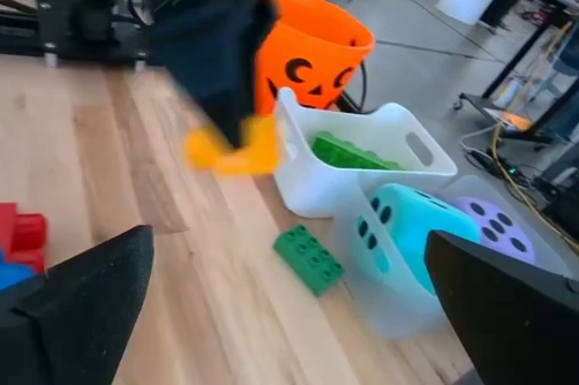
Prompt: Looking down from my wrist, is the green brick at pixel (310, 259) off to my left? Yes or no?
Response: no

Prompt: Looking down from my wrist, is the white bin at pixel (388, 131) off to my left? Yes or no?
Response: no

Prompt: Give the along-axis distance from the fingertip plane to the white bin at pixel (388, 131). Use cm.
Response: 39.9 centimeters

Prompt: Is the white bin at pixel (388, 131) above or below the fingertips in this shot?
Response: above

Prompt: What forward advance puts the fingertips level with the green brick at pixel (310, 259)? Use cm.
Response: 19.6 centimeters

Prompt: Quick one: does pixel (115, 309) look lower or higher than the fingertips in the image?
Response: lower

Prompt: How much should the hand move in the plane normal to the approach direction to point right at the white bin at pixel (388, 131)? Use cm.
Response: 16.6 centimeters to the right and 6.3 centimeters down

